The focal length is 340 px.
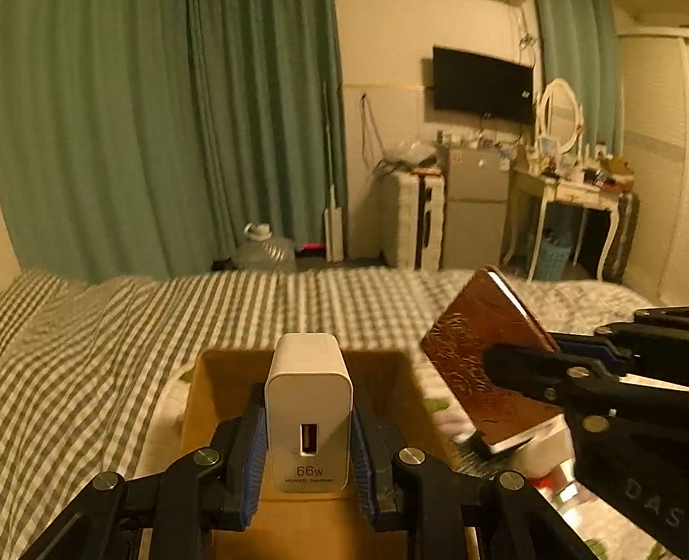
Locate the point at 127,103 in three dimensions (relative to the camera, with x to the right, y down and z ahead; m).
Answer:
(-0.851, -0.755, 1.036)

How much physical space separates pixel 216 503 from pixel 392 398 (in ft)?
0.869

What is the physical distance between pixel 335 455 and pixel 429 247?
1848mm

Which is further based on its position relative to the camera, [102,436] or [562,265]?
[562,265]

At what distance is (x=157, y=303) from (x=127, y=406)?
245 millimetres

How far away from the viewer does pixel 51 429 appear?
22.3 cm

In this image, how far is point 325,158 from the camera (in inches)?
82.04

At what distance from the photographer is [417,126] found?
1.926m

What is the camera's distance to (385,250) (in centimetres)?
212.5

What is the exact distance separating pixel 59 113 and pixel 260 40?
1.423 metres

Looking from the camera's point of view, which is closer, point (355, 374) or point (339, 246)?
point (355, 374)

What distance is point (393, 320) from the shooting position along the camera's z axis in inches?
18.09

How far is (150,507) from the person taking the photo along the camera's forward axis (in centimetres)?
5.4

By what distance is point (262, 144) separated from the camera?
196.8cm

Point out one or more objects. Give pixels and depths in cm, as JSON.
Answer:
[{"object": "checked blanket", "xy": [46, 371], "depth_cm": 27.6}, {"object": "dressing table", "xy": [572, 196], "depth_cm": 165.5}, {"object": "case", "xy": [478, 366], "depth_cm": 13.9}, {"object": "open cardboard box", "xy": [309, 552], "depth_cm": 21.5}]

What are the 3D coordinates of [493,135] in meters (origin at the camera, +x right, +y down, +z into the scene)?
(0.998, -0.955, 1.928)

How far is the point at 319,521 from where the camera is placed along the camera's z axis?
24.2 centimetres

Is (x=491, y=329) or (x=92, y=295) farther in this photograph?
(x=92, y=295)
